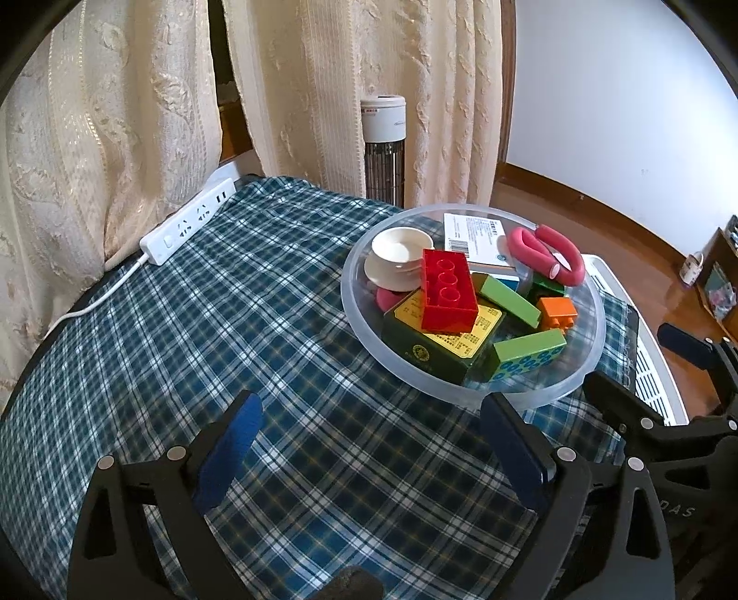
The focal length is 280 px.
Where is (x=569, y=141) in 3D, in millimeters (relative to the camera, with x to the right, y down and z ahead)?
(1576, -1348, 1519)

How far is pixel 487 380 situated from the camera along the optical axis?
0.186 m

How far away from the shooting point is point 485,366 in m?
0.186

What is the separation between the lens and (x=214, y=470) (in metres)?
0.063

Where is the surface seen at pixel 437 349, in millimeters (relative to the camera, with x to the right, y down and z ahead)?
(40, 22, 168)

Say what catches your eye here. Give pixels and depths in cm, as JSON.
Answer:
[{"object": "red brick", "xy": [449, 290], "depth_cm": 17.0}]

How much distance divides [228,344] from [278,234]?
0.532 feet

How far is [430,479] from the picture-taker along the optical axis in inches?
5.80

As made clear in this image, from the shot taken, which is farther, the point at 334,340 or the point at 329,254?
the point at 329,254

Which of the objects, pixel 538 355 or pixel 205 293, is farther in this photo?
pixel 205 293

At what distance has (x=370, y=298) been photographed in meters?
0.222

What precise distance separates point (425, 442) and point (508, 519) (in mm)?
77

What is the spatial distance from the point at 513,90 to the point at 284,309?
8.104 feet

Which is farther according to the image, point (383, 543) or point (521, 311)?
point (521, 311)

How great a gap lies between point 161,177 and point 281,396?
0.322 m

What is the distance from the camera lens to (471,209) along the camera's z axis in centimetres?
28.3

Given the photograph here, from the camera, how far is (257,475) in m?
0.153

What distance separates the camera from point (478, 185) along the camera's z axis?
1.221m
